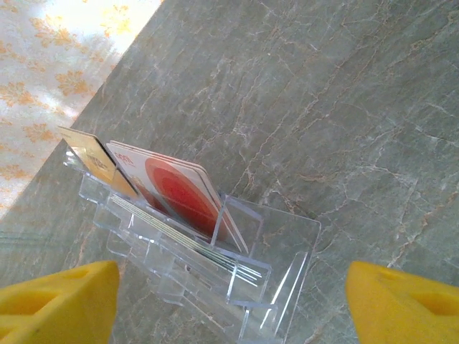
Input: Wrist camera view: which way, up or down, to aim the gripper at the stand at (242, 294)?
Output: Go down.
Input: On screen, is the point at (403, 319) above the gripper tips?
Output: No.
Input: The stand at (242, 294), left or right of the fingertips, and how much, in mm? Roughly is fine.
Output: About 5 mm right.
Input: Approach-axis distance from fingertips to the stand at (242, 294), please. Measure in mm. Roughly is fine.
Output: 30 mm ahead.
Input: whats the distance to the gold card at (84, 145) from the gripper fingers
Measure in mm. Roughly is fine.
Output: Close to 160 mm.
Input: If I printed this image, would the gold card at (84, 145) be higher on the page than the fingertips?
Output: Yes.
